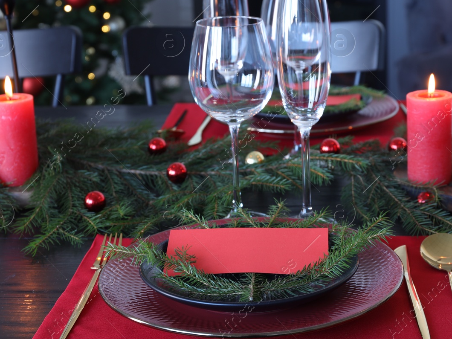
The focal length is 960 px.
**Question:** The red fabric placemat at <221, 129> vs the wine glass at <303, 65>, which is nearer the lens?
**Answer:** the wine glass

**Question:** In the real world which is larger: the blank red place card at <251, 248> or the black ceramic plate at <236, 304>?
**Answer:** the black ceramic plate

**Question:** Give me the range from the camera to the blank red place card at <251, 248>. Use inches.
**Answer:** around 37.9 in

